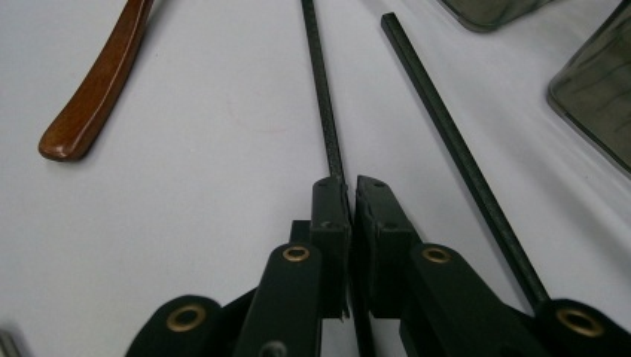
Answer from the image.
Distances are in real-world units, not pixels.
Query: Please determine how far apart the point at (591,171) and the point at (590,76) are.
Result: 1.3 inches or so.
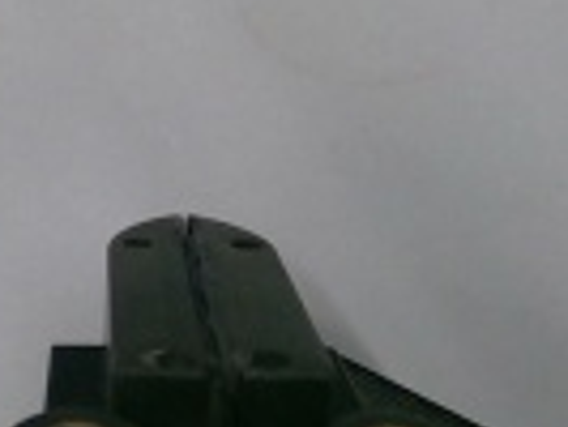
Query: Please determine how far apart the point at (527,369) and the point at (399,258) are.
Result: 0.8 inches or so.
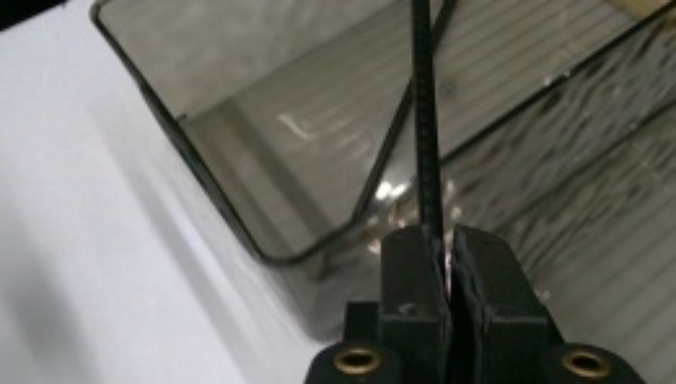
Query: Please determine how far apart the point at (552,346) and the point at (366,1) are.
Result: 11.1 inches or so.
